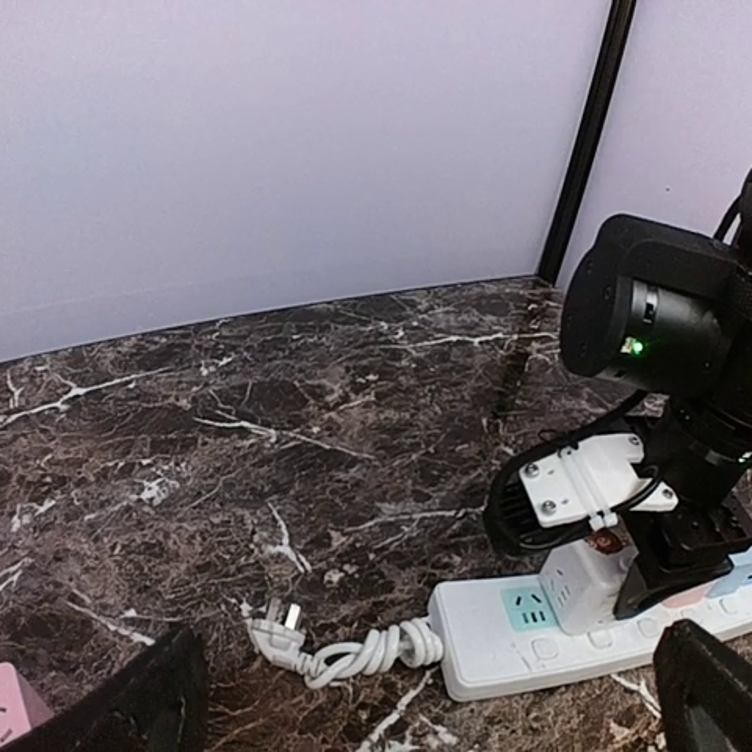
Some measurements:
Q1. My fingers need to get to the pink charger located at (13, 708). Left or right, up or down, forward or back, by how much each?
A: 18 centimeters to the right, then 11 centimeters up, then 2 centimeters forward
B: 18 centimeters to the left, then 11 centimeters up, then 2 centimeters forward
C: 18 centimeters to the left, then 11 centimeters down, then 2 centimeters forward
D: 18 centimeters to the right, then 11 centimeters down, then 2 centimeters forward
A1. C: 18 centimeters to the left, then 11 centimeters down, then 2 centimeters forward

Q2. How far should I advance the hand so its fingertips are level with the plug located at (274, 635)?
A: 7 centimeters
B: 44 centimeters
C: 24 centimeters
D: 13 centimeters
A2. D: 13 centimeters

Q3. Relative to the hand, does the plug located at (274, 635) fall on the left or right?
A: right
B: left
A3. B: left

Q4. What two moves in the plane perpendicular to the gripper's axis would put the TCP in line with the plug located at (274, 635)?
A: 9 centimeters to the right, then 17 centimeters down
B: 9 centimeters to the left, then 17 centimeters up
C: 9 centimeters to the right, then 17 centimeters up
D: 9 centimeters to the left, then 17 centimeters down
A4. D: 9 centimeters to the left, then 17 centimeters down

